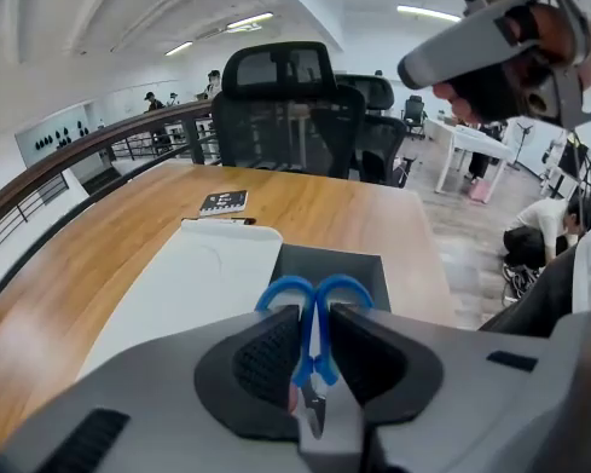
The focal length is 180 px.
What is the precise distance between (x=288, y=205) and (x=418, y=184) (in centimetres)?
230.7

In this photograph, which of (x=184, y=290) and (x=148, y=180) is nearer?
(x=184, y=290)

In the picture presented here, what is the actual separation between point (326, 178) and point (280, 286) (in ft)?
1.422

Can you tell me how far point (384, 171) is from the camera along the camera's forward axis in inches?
37.76

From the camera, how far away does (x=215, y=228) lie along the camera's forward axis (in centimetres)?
22.2

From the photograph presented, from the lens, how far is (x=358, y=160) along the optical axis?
102.2 centimetres

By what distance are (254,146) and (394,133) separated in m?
0.625

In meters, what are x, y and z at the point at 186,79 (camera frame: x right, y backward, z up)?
(-3.244, -3.738, 4.352)

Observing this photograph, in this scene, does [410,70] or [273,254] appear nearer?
[410,70]

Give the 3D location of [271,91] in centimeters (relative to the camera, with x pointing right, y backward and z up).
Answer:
(-8.3, -45.7, 43.8)

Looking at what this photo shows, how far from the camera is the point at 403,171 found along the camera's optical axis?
112.8 cm

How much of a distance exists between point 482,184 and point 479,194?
0.137 m

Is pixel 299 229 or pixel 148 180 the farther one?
pixel 148 180

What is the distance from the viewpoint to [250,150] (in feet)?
1.907

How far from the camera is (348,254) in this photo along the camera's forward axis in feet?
0.681

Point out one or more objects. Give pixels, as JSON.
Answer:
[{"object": "scissors", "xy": [313, 326]}]

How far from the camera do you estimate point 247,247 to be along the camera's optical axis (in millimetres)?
206

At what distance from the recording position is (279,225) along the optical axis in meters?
0.345
